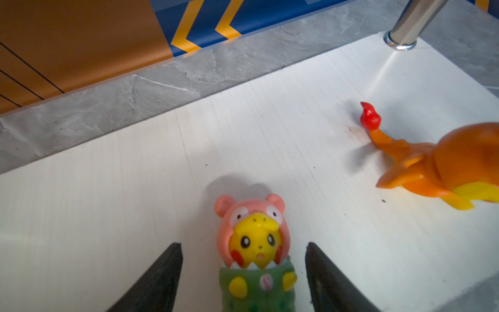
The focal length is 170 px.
Query: What offset, measured in the gripper's frame, separates the fingertips from the pink-hooded figurine at (x=253, y=237)?
Result: Right 0.6 centimetres; up 1.4 centimetres; back 0.2 centimetres.
